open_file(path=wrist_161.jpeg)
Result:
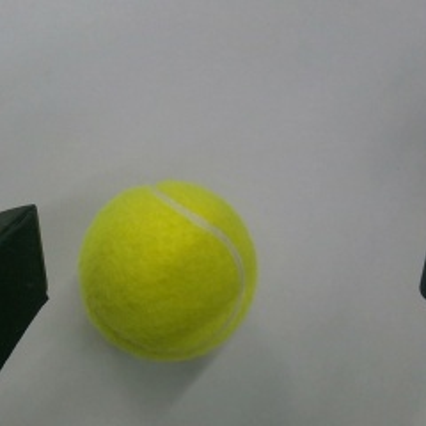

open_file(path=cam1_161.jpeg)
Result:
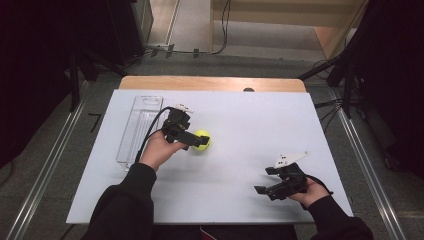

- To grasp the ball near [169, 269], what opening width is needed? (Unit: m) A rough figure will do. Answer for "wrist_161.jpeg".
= 0.06
